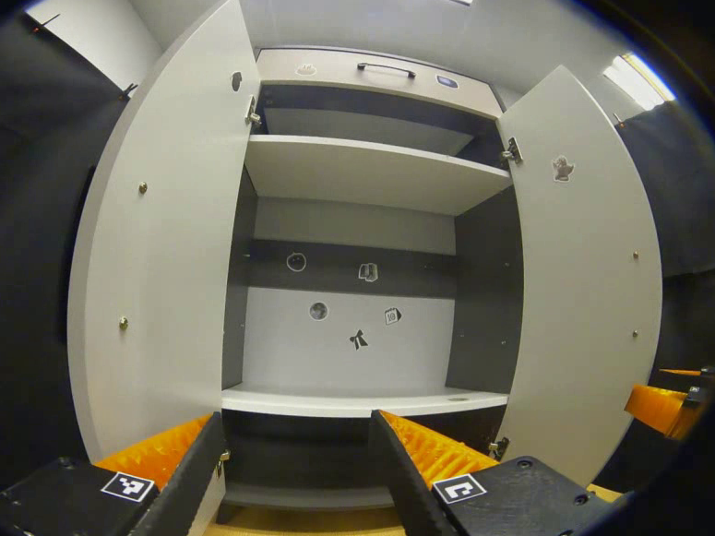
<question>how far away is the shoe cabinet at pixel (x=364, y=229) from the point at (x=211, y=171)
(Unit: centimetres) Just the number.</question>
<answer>44.0</answer>
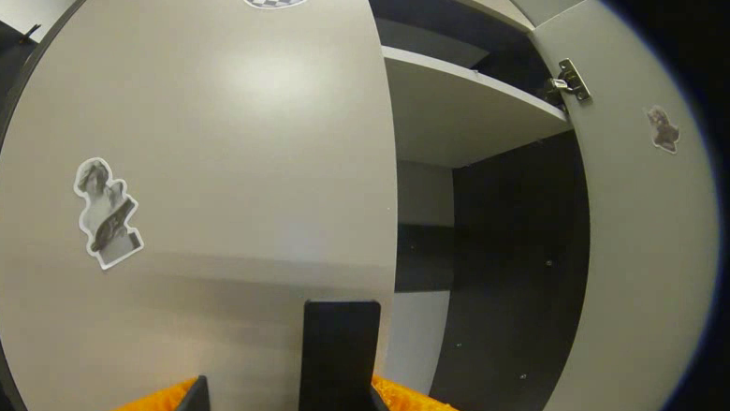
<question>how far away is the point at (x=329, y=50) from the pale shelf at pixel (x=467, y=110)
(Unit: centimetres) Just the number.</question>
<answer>16.6</answer>
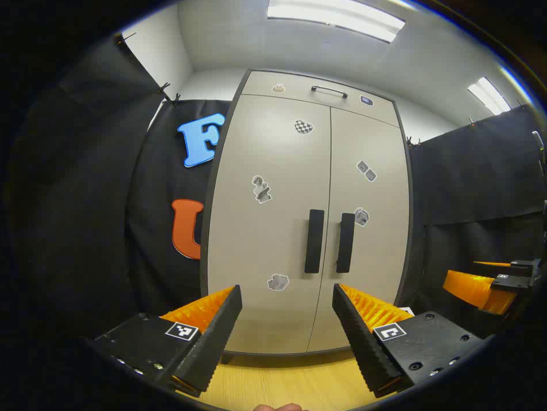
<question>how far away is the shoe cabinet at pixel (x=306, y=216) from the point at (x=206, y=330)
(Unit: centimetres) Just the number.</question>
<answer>31.2</answer>
